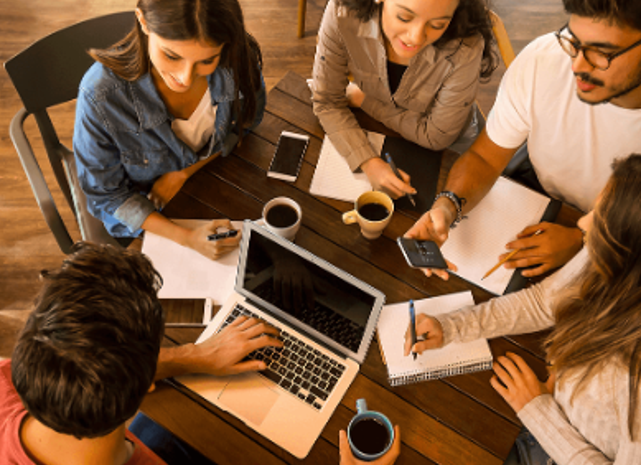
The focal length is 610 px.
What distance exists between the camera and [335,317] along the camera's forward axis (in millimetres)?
1401

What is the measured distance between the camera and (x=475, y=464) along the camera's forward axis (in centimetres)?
130

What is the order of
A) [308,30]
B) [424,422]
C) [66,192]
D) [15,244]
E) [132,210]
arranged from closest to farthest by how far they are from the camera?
1. [424,422]
2. [132,210]
3. [66,192]
4. [15,244]
5. [308,30]

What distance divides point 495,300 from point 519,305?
6 centimetres

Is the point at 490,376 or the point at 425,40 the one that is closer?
the point at 490,376

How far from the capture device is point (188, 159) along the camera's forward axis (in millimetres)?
1760

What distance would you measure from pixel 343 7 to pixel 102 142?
0.78 m

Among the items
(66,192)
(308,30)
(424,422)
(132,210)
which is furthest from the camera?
(308,30)

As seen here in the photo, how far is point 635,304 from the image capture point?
1174 millimetres

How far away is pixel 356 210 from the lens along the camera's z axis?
156cm

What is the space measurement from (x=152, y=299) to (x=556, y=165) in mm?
1258

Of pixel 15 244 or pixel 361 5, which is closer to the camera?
pixel 361 5

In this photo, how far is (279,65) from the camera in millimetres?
3069

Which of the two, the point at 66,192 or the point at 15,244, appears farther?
the point at 15,244

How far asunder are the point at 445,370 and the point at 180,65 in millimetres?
951

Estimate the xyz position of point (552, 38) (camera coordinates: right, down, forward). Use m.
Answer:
(0.63, -0.52, 1.63)

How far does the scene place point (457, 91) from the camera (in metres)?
1.80

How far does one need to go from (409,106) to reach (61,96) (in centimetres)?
108

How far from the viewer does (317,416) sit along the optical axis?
135 cm

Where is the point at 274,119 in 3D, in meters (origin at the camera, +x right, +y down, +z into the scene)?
(-0.13, -0.33, 1.78)

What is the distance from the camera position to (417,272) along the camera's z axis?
5.02 feet

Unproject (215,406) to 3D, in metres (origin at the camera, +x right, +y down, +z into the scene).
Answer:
(-0.23, 0.39, 1.37)

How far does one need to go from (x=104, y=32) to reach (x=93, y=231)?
0.61 meters
